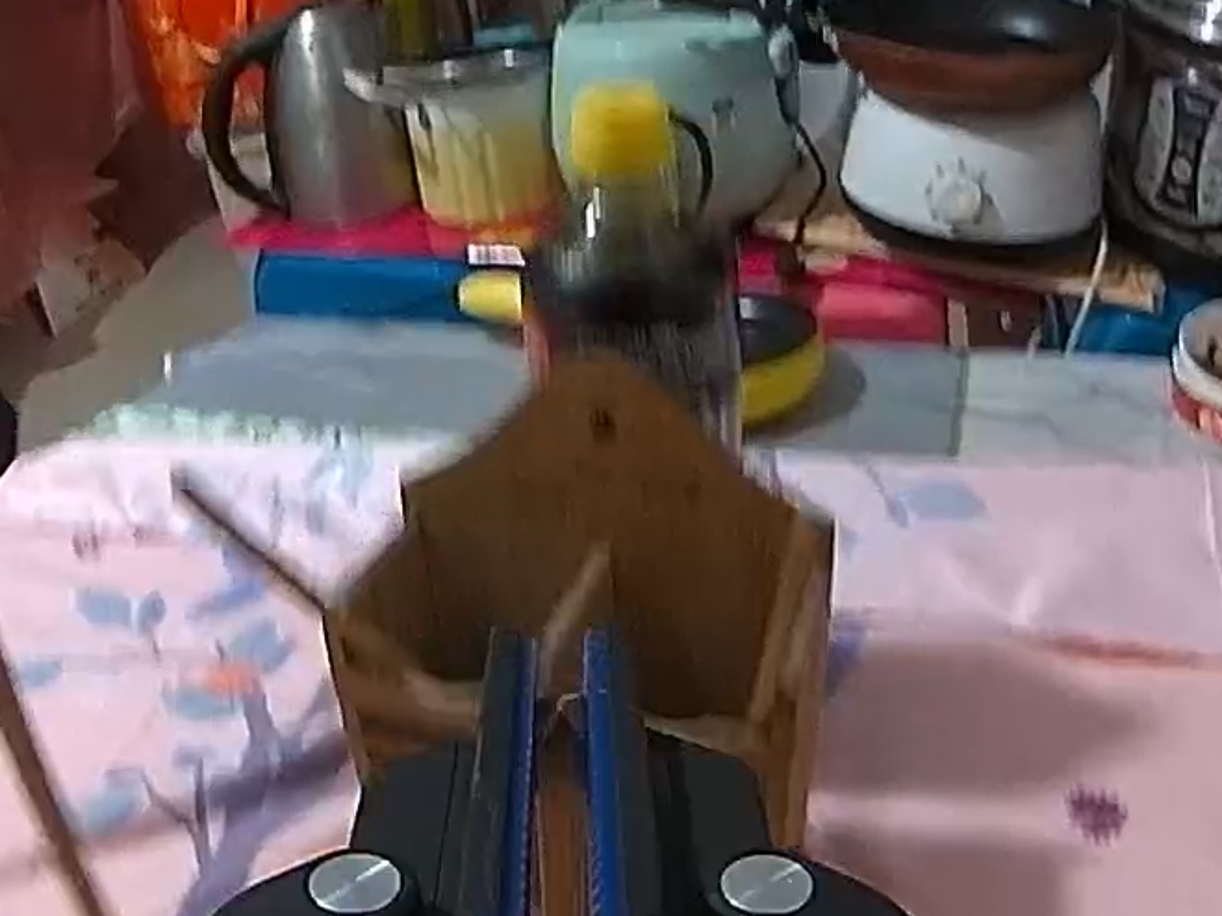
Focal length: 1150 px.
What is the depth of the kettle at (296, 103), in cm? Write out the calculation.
Actual size: about 21.3 cm
Edges: (278, 19), (324, 228)
Size in pixels = sqrt((324 - 278)^2 + (228 - 19)^2) = 214 px
Distance = focal length * actual size / size in pixels = 1150 * 21.3 / 214 = 114.5 cm
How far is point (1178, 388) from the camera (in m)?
0.592
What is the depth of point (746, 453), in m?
0.641
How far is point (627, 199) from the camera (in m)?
0.364
